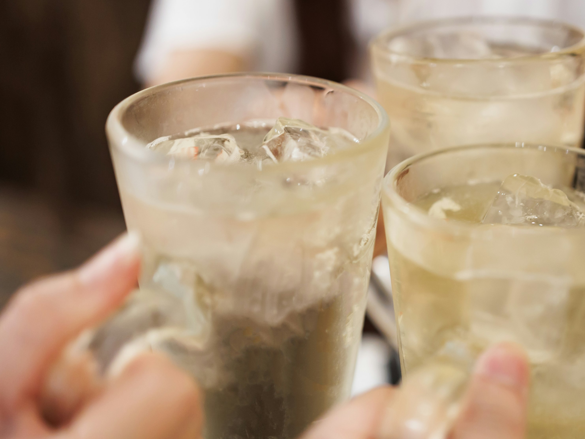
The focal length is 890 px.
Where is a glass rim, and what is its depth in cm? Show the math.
Pixel: (294, 165)
Endpoints: (105, 122), (387, 117)
Span in the image = √((387 - 105)² + (122 - 117)²) = 282 px
Physical span ≈ 8.1 cm
Distance from the camera = focal length × physical span / span in the image = 890 × 8.1 / 282 = 25.6 cm
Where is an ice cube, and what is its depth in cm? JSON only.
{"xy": [534, 205], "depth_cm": 27.7}
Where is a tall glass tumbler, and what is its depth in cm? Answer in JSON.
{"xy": [483, 82], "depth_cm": 36.1}
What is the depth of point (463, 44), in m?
0.41
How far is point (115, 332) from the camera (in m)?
0.23
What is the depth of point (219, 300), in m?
0.25
